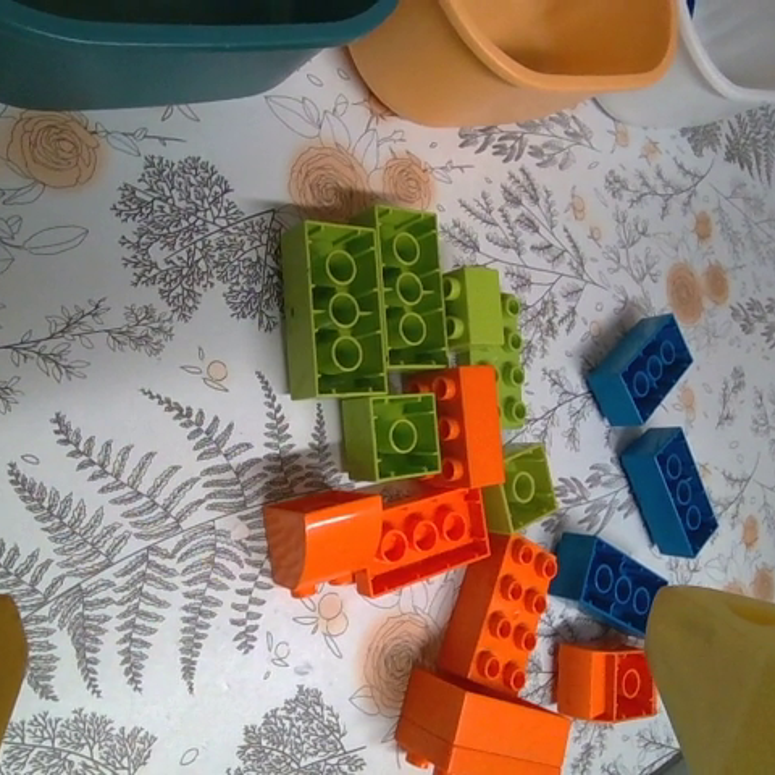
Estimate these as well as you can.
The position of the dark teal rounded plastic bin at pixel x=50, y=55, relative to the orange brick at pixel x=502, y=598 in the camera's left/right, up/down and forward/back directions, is 14.3 centimeters to the left, 17.1 centimeters up and 10.7 centimeters back.
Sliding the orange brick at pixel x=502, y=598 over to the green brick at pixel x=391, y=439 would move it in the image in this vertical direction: up.
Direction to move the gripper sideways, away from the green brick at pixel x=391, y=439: left.
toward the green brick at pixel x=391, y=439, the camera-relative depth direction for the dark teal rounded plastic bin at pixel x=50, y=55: farther
